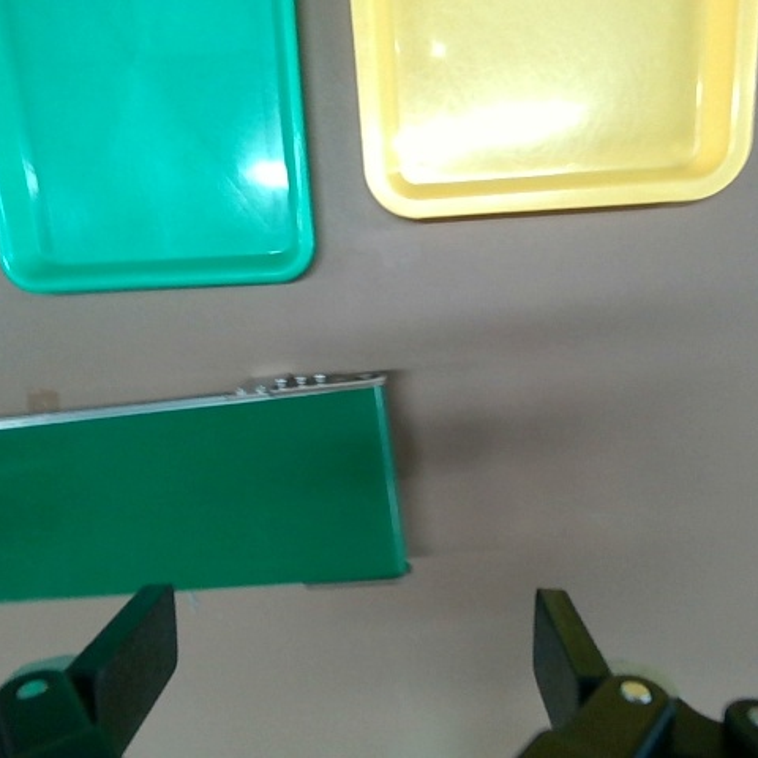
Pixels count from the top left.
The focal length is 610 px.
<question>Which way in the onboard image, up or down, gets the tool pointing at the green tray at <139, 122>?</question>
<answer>up</answer>
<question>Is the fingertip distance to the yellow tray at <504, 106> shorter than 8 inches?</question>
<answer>no</answer>
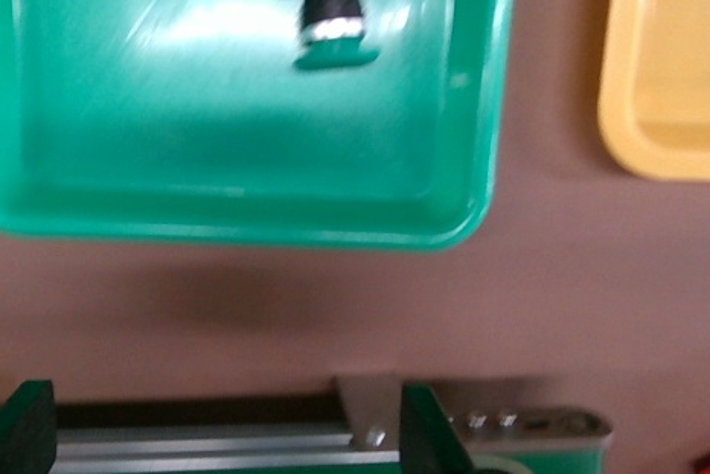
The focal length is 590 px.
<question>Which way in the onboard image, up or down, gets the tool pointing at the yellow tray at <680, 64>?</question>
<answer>up</answer>
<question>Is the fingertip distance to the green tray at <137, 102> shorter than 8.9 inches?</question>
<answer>yes</answer>
